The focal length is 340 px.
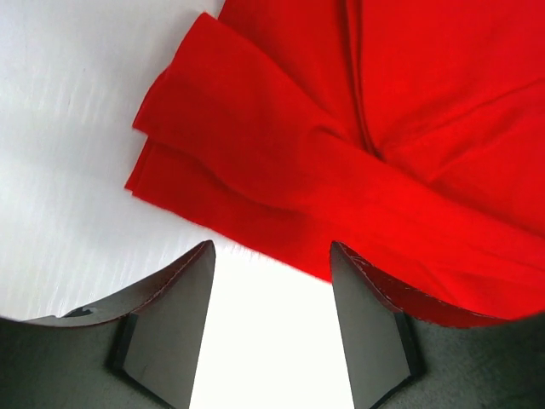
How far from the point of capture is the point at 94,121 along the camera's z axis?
0.138 meters

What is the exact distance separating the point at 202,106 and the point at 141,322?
0.100 meters

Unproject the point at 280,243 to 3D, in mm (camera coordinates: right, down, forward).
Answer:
(3, 17, 171)

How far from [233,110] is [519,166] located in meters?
0.162

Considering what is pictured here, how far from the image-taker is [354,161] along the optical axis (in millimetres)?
163

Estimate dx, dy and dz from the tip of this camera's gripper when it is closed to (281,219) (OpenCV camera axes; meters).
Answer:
(0.005, -0.012, 0.017)

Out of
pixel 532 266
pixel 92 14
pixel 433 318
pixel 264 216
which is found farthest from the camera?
pixel 532 266

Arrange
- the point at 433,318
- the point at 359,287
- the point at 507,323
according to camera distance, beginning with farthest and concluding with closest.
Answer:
the point at 359,287, the point at 433,318, the point at 507,323

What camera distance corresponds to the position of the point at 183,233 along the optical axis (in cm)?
16.0

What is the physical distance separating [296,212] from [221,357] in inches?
3.64

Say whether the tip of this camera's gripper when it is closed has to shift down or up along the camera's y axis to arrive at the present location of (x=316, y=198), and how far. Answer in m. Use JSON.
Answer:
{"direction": "up", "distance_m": 0.022}

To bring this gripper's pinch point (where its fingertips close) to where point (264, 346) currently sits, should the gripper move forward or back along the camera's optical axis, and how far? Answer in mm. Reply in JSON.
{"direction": "forward", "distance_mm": 40}

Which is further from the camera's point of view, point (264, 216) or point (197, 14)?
point (264, 216)

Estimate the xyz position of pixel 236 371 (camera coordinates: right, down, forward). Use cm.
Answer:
(-2.2, 9.2, 19.1)

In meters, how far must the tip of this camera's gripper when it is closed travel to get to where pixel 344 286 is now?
0.040

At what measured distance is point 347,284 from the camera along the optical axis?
0.383 ft

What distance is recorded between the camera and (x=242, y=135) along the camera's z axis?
150mm

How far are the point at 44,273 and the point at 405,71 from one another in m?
0.193

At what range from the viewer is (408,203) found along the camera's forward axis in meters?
0.175

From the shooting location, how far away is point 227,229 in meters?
0.163

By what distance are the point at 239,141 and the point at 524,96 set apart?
0.151 meters

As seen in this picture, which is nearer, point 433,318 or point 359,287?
point 433,318

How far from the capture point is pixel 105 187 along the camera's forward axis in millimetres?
147

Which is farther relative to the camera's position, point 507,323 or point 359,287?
point 359,287

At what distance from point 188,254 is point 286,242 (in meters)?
0.059

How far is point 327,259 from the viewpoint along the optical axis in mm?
178

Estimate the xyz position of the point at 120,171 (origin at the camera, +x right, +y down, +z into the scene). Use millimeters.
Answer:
(-68, -17, 146)
